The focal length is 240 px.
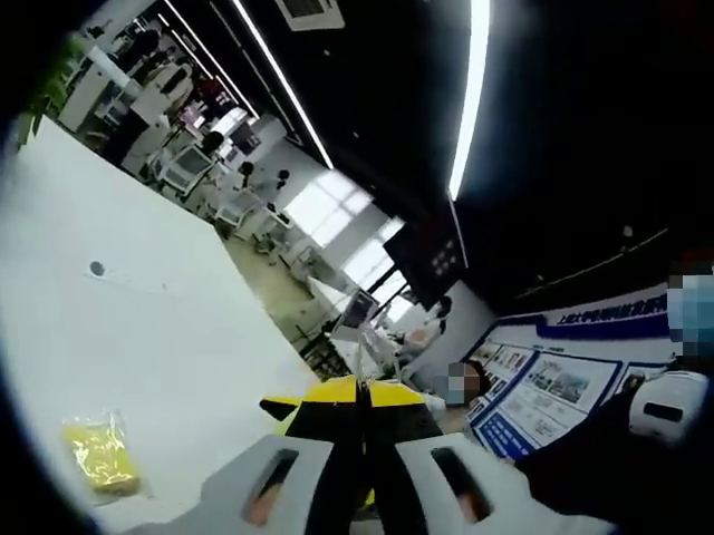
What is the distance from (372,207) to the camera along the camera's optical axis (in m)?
5.329

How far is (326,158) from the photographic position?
524.1 cm

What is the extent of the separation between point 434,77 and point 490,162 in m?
1.060

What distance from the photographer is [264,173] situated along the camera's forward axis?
5.692 meters

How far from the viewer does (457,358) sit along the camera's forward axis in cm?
407.1

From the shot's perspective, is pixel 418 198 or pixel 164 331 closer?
pixel 164 331

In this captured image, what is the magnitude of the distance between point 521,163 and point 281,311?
331.3cm

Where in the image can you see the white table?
(145, 334)

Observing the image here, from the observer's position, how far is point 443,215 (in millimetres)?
890

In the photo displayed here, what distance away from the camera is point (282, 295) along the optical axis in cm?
353.9

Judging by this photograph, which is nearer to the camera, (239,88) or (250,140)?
(250,140)

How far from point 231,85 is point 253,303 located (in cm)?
633.0

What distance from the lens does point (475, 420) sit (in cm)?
183.7

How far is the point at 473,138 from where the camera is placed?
5.276 feet

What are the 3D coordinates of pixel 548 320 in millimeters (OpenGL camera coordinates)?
(2281, -645, -2155)

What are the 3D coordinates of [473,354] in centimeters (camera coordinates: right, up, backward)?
(201.1, -156.5, -368.0)

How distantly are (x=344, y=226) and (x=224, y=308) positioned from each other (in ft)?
15.494

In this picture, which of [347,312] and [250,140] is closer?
[347,312]
